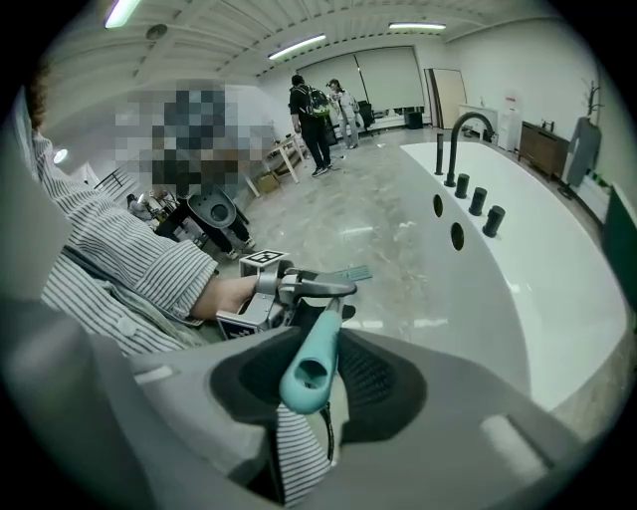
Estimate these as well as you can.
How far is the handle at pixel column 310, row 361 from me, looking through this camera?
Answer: That's 8.6 cm.
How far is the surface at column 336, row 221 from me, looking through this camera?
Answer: That's 146.7 cm.
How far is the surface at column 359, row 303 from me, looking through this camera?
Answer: That's 88.6 cm.
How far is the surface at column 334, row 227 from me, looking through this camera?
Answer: That's 141.6 cm.
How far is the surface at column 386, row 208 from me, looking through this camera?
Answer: That's 134.9 cm.
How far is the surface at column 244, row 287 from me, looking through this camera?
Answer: That's 18.8 cm.
